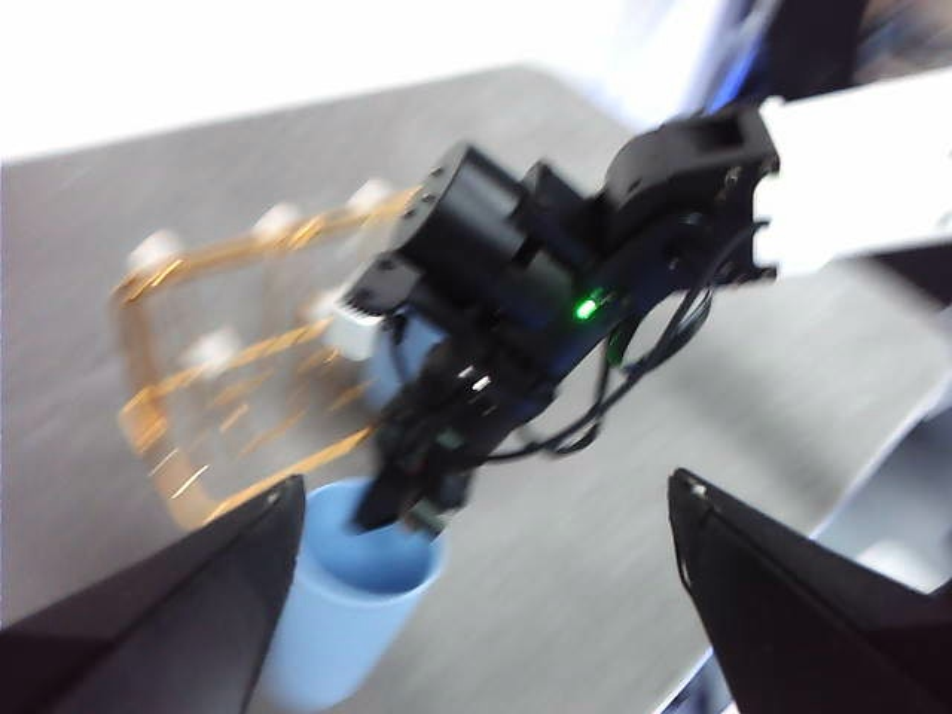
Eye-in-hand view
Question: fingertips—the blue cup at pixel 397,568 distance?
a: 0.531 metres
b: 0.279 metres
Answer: b: 0.279 metres

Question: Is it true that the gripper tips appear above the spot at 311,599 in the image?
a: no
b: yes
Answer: b: yes

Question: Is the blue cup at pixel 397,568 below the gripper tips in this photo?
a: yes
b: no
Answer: a: yes

